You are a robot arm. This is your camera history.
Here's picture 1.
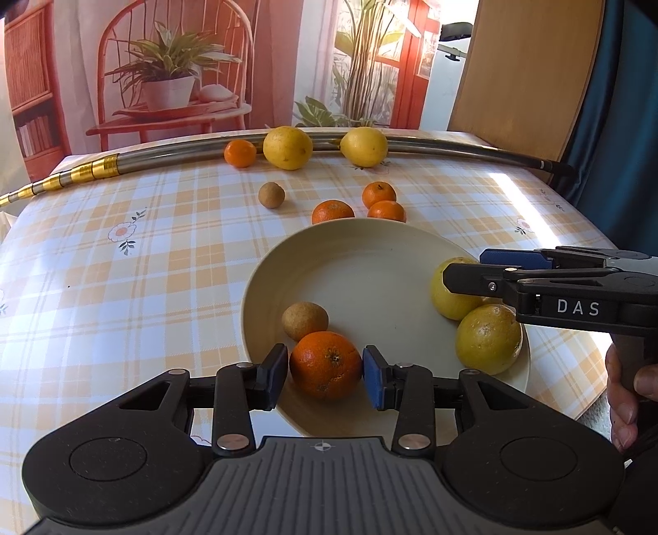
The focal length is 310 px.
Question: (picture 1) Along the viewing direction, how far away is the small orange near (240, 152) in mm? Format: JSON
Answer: {"estimate_mm": 341}

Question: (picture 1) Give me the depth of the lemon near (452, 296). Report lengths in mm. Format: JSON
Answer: {"estimate_mm": 196}

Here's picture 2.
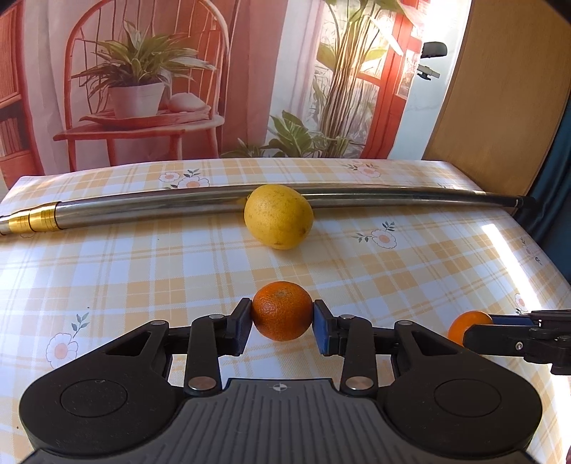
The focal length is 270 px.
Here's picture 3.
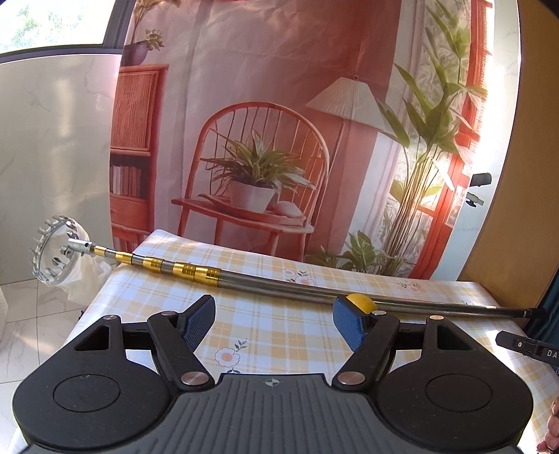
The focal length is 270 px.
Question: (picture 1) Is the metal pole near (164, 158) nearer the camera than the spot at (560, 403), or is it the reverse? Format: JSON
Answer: {"estimate": "spot at (560, 403)"}

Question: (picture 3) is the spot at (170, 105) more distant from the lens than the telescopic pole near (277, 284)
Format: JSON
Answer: {"estimate": true}

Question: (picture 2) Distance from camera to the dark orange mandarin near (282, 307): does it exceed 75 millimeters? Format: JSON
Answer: {"estimate": true}

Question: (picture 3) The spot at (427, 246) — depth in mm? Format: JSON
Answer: {"estimate_mm": 825}

